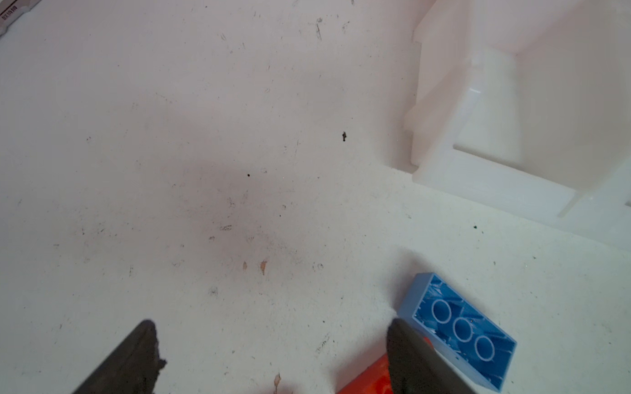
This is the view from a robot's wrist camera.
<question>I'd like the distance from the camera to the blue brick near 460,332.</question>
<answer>21.8 centimetres</answer>
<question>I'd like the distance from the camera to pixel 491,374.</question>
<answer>21.4 centimetres</answer>
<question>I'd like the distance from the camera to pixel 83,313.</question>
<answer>17.2 centimetres</answer>
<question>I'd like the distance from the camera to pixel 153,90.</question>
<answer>21.4 centimetres</answer>
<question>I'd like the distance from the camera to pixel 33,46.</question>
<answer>19.6 centimetres</answer>
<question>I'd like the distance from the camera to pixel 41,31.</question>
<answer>20.0 centimetres</answer>
